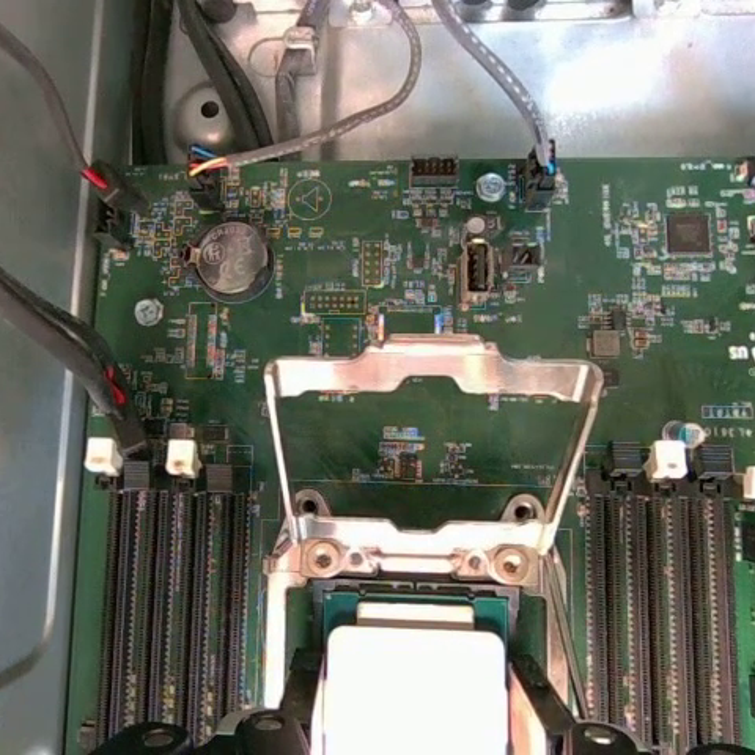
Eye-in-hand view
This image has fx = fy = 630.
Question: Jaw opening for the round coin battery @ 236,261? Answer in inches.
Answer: The round coin battery @ 236,261: about 0.9 in.

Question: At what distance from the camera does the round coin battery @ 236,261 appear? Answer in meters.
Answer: 0.169 m from the camera.

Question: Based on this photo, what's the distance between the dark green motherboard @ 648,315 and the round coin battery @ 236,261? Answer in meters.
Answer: Around 0.110 m, point to point.

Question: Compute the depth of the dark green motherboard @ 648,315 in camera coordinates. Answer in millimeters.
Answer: Looks like 164 mm.

